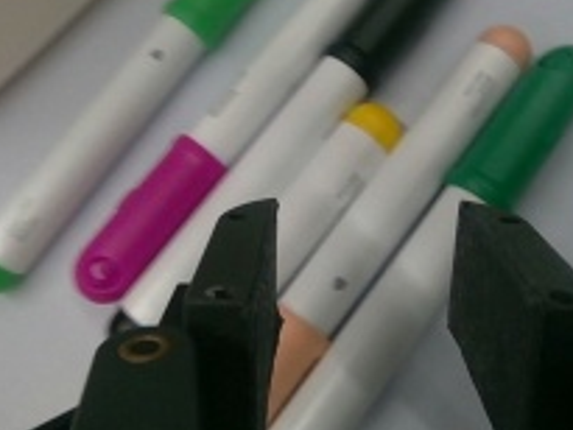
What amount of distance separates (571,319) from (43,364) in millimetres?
138

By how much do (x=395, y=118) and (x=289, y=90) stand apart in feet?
0.093

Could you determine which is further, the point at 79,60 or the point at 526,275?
the point at 79,60

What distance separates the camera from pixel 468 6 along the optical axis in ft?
0.545

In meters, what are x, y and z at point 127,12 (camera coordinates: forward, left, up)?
(0.189, 0.049, 0.063)

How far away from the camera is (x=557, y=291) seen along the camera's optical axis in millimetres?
72

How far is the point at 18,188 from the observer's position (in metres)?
0.180

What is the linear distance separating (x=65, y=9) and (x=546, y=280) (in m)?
0.158

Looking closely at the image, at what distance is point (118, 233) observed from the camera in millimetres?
153

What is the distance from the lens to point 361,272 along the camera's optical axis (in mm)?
139

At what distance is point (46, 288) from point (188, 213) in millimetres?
48

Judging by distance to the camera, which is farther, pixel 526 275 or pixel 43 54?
pixel 43 54

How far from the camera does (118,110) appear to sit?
166mm

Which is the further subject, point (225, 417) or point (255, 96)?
point (255, 96)

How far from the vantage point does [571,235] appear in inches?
5.66

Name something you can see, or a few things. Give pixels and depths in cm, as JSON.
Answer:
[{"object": "peach-capped marker", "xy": [429, 143], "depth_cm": 14.5}, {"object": "dark green marker", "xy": [518, 127], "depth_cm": 14.0}]

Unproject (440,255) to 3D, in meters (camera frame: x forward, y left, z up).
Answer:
(0.137, -0.035, -0.009)

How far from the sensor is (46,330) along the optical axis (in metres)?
0.166
